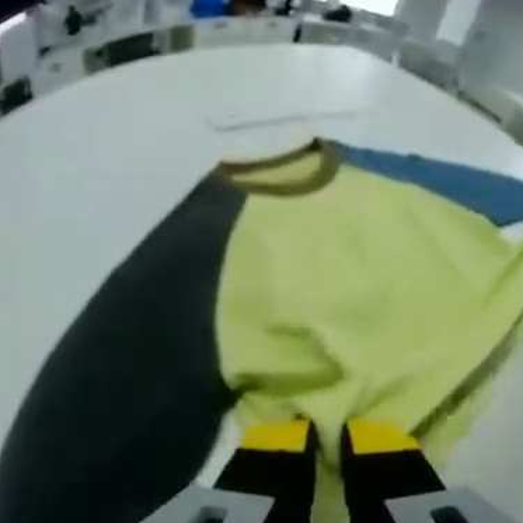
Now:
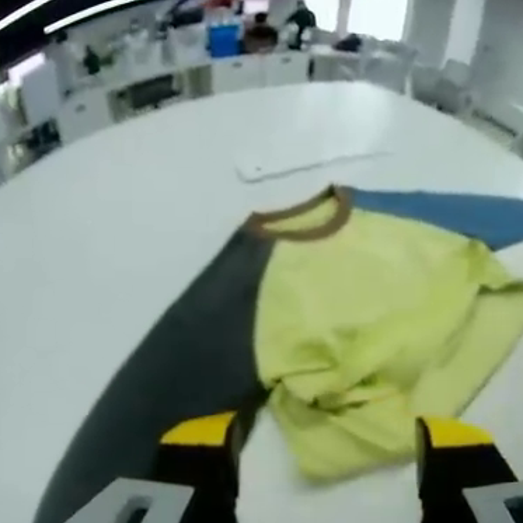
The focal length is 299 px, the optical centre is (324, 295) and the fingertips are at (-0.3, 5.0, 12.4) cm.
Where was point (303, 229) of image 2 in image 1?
[280, 183]
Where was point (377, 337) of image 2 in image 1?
[362, 318]
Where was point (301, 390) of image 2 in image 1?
[267, 381]
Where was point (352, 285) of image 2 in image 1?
[337, 252]
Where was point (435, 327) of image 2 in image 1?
[428, 310]
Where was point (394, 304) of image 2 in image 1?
[387, 279]
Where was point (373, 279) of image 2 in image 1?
[362, 247]
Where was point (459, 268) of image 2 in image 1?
[457, 242]
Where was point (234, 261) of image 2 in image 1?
[197, 215]
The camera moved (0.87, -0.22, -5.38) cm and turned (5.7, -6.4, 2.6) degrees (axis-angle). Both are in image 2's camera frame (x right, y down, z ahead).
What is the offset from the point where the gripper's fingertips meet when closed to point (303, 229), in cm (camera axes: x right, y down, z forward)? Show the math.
Match in image 1: (280, 183)
Lens distortion: too large to triangulate
Depth: about 33.7 cm
Right of the camera = (x - centre x) * depth / focal length = (303 - 324) * 33.7 / 299 = -2.4 cm
Down from the camera = (y - centre y) * depth / focal length = (229 - 295) * 33.7 / 299 = -7.4 cm
From the fingertips = (right, down, depth) - fingertips = (-2.4, -7.4, 33.7) - (-0.3, 5.0, 12.4) = (-2.1, -12.4, 21.3) cm
Is that point where the fingertips would close? no
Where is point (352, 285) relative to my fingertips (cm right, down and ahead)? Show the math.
Match in image 1: (337, 252)
Lens distortion: small
With the camera's turn undone = (337, 252) rotated by (-5.7, 6.4, -2.6) degrees = (369, 280)
Shift in x = 369 - 352 = 17 px
Pixels from centre = 369 - 324 = 45 px
Depth = (focal length * move right - pixels from centre * move ahead) / shift = (299 * 0.87 - 45 * (-5.38)) / 17 = (260.13 - (-242.1)) / 17 = 502.23 / 17 = 29.5 cm
Right of the camera = (x - centre x) * depth / focal length = (352 - 324) * 29.5 / 299 = 2.8 cm
Down from the camera = (y - centre y) * depth / focal length = (285 - 295) * 29.5 / 299 = -1.0 cm
From the fingertips = (right, down, depth) - fingertips = (2.8, -1.0, 29.5) - (-0.3, 5.0, 12.4) = (3.1, -6.0, 17.1) cm
Is that point where the fingertips would close? no
